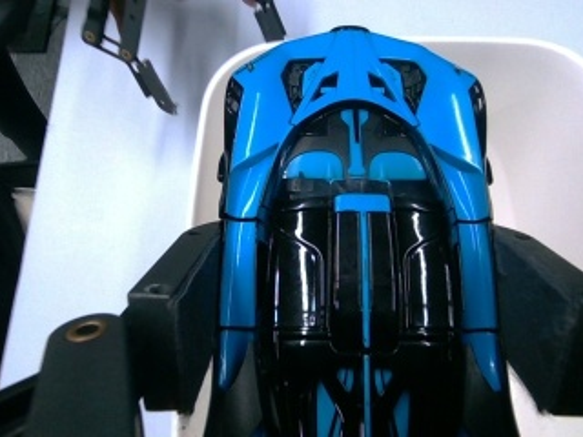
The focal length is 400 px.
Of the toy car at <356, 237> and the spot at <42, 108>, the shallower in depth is the toy car at <356, 237>.
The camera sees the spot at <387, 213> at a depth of 8 centimeters.
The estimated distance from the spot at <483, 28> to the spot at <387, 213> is 38 centimeters.
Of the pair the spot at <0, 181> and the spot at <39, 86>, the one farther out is the spot at <39, 86>.
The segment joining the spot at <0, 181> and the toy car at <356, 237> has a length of 51 centimeters.
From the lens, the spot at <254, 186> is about 9 centimeters away.
